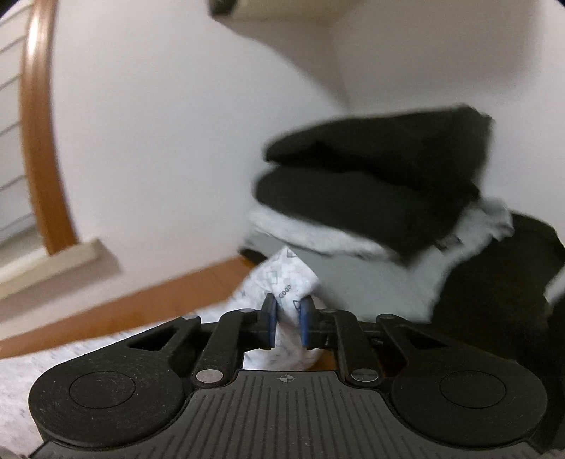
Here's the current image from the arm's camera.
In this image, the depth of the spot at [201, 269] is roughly 47.6 centimetres.
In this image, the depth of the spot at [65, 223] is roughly 33.7 centimetres.
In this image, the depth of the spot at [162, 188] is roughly 42.5 centimetres.
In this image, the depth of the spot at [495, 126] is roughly 28.4 centimetres.
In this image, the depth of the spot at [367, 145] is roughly 27.8 centimetres.
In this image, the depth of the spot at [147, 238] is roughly 42.6 centimetres.
